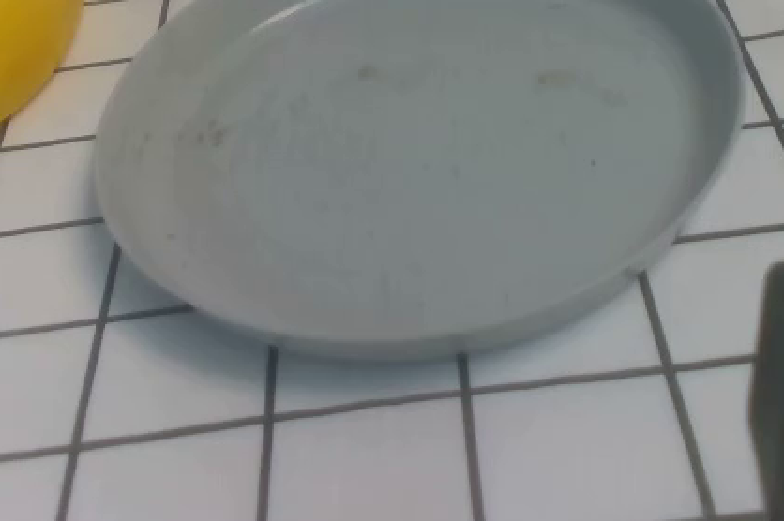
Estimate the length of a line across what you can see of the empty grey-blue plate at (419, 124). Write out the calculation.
Actual span ≈ 19.0 cm
Edges: (98, 136), (734, 136)
Apparent span = 734 − 98 = 636 px
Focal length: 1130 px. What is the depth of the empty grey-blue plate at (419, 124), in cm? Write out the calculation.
Distance = focal length × actual span ÷ apparent span = 1130 × 19.0 ÷ 636 = 33.8 cm
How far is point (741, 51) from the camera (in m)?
0.361
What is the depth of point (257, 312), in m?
0.309
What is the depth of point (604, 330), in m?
0.288
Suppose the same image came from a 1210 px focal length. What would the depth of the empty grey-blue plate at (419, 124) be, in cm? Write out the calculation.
Distance = focal length × actual span ÷ apparent span = 1210 × 19.0 ÷ 636 = 36.1 cm
